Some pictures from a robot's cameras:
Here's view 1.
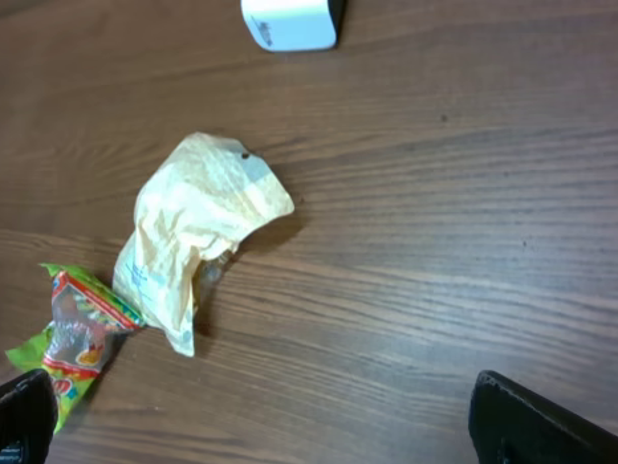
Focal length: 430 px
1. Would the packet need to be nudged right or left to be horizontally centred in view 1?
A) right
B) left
A) right
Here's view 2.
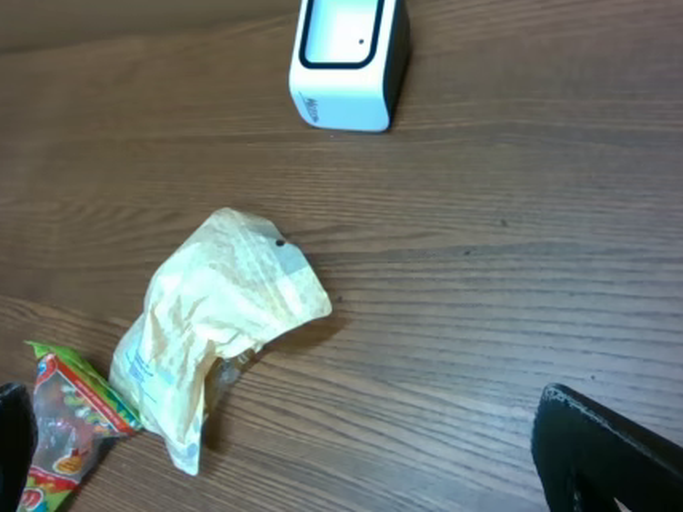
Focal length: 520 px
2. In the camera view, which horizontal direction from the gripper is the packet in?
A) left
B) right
A) left
